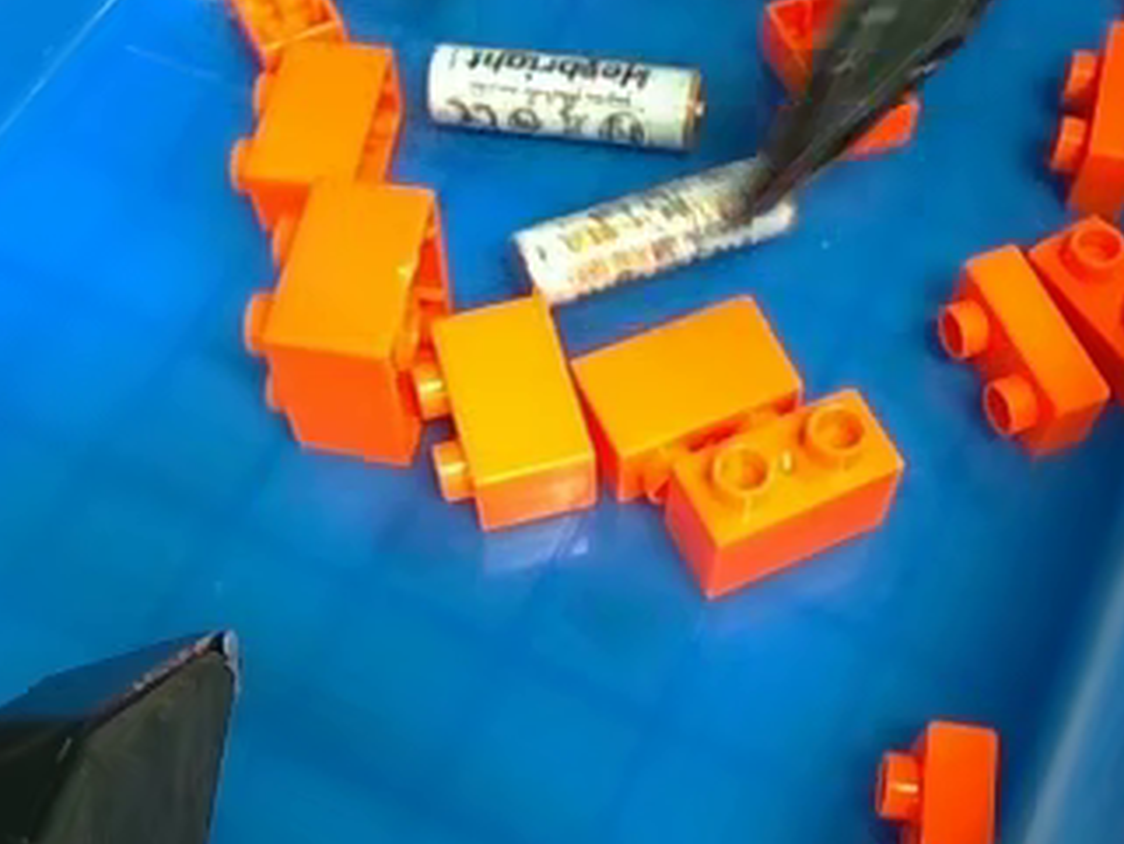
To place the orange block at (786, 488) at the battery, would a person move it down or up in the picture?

up

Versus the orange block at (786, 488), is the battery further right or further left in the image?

left

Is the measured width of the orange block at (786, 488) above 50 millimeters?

No.

